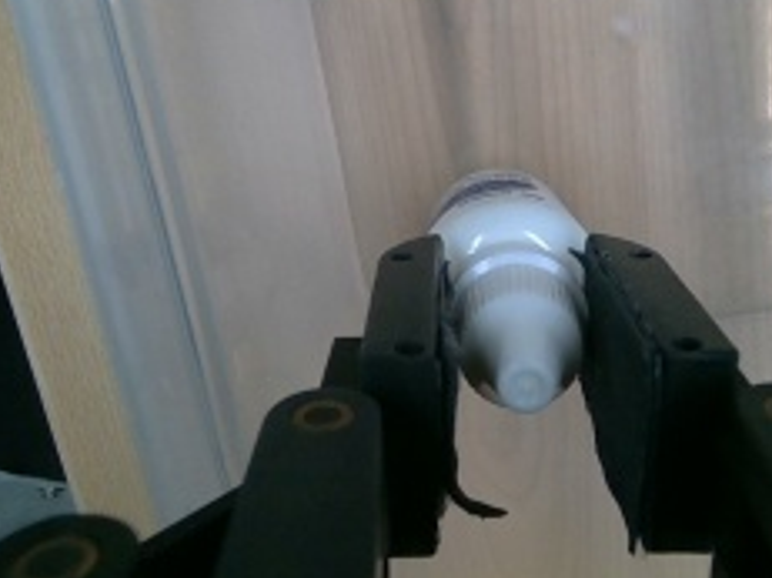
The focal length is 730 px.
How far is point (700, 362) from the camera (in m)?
0.07
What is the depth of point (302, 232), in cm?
17.3
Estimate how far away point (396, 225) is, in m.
0.17
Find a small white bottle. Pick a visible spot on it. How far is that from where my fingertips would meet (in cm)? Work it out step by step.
Where the fingertips would meet: at (510, 300), depth ≈ 11.2 cm
Small white bottle: at (506, 258), depth ≈ 9.8 cm
Ahead = object depth − fingertip depth = 9.8 − 11.2 = -1.4 cm
Right of the fingertips ≈ -0.2 cm
Down from the fingertips ≈ -0.7 cm
Total distance = √(ahead² + right² + down²) = √((-1.4)² + (-0.2)² + (-0.7)²) = 1.6 cm
